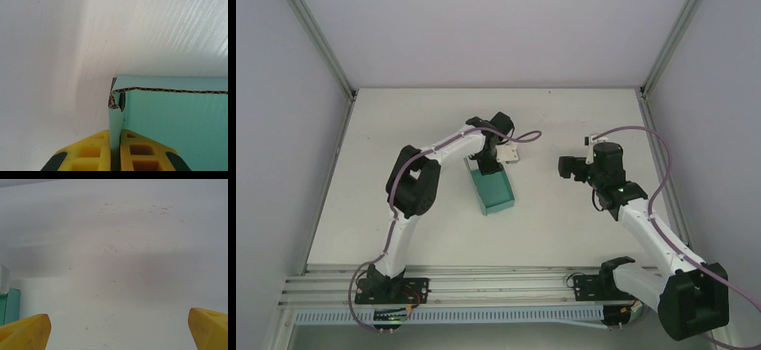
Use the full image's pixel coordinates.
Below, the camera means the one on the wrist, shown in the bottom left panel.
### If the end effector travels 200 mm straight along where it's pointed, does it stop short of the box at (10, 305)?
no

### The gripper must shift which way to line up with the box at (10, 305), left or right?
left

